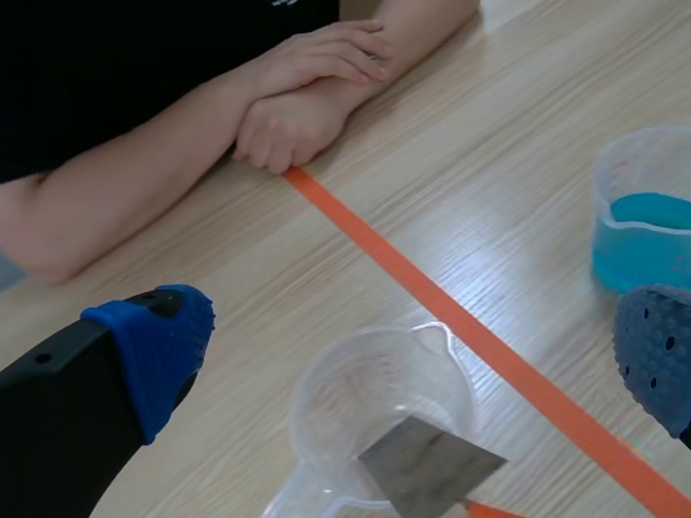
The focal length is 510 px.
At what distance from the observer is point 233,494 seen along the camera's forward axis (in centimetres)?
32.6

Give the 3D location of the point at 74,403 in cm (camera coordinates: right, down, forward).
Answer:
(-4.0, 2.1, 7.6)

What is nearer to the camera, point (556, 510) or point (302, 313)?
point (556, 510)

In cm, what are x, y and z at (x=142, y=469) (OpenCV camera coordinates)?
(-14.2, 14.8, 35.4)

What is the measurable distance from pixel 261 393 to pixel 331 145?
0.901 feet

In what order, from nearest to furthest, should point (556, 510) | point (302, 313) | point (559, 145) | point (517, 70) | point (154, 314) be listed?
point (154, 314), point (556, 510), point (302, 313), point (559, 145), point (517, 70)

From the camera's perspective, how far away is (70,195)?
0.462 m

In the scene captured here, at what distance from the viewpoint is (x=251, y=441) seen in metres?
0.347

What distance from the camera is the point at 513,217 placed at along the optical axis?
1.354 feet

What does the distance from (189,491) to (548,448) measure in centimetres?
23.3

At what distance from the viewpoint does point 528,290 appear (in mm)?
366

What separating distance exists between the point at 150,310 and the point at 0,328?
1.583 feet

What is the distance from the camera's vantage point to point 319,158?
524 mm

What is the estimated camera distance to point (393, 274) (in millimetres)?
407

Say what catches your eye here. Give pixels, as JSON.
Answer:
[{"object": "grey metal strip", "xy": [428, 469]}]

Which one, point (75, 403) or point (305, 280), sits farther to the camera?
point (305, 280)

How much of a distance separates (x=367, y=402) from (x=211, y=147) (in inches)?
12.15

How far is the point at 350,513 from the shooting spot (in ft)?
0.983
